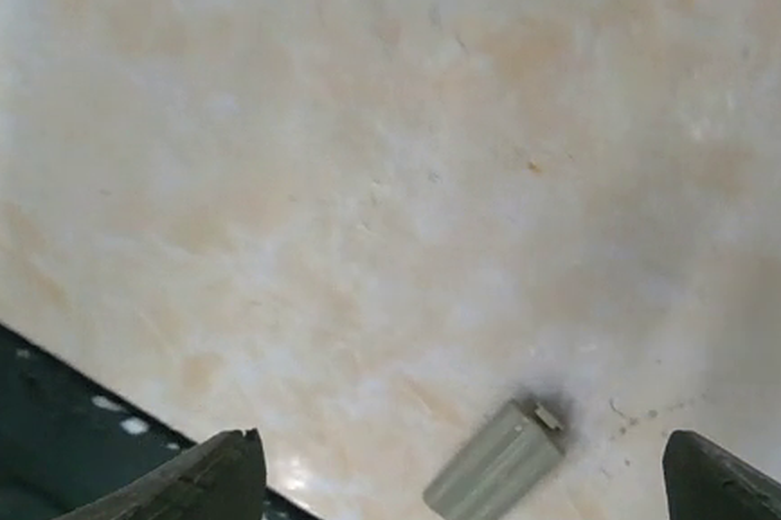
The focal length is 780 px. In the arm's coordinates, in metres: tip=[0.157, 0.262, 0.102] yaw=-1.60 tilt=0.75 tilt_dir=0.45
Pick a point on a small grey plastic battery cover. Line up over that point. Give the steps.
Small grey plastic battery cover: pixel (513, 452)
Going straight down, the gripper lands at: (584, 345)
Error right in the picture ≈ -0.020 m
Error up in the picture ≈ -0.036 m
Picture right, in the arm's axes = (cos(yaw), sin(yaw)) = (cos(-1.60), sin(-1.60)) = (-0.029, -1.000)
Picture up, in the arm's axes = (-sin(yaw), cos(yaw)) = (1.000, -0.029)
Move = error right · picture right + error up · picture up = -0.020 · (-0.029, -1.000) + (-0.036) · (1.000, -0.029) = (-0.035, 0.021) m
Target = tip + move = (0.157, 0.262) + (-0.035, 0.021) = (0.122, 0.283) m
Length of the move = √((-0.035)² + 0.021²) = 0.041 m
Lined up already (within 0.02 m)? 0.041 ≥ 0.02, so no
